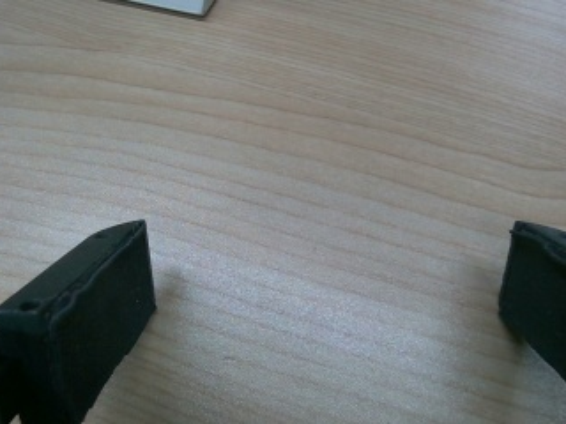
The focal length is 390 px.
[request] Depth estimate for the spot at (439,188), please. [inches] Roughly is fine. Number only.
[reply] 5
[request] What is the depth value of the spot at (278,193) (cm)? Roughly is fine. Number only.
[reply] 11
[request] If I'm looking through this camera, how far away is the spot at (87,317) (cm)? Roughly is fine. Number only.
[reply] 6
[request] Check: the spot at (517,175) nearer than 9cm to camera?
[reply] no
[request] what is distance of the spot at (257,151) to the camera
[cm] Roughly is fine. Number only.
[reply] 12
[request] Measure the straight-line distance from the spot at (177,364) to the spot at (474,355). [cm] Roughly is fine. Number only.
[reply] 7
